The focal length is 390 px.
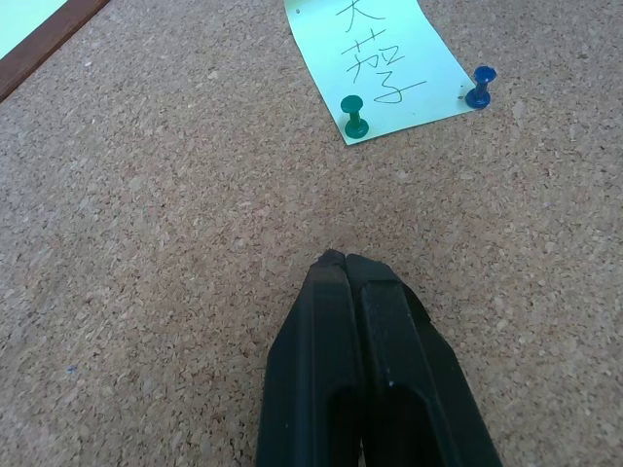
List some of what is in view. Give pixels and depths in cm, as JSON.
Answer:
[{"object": "blue pushpin", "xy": [479, 87], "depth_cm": 12.2}, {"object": "green pushpin", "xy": [355, 116], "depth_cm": 12.0}]

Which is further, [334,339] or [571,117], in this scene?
[571,117]

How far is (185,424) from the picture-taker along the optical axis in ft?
0.304

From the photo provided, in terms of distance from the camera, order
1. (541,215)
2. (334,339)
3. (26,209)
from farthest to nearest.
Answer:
1. (26,209)
2. (541,215)
3. (334,339)

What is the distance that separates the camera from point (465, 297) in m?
0.099

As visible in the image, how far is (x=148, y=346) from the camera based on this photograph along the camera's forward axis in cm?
10.2

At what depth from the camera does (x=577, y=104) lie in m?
0.124

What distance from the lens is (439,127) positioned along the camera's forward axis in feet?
0.412

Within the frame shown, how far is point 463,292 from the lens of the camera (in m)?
0.100

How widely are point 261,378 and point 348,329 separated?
0.138 feet

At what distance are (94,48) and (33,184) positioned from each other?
0.072m

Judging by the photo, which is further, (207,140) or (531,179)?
(207,140)

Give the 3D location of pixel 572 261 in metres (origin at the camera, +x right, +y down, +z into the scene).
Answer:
(0.069, 0.007, 0.100)

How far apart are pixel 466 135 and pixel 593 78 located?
0.051m

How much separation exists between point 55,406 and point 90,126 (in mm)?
98

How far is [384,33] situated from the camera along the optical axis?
14.9 centimetres

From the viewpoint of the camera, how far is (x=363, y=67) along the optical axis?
0.463ft

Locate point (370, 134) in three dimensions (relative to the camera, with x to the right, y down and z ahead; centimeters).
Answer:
(1.9, -3.3, 12.7)
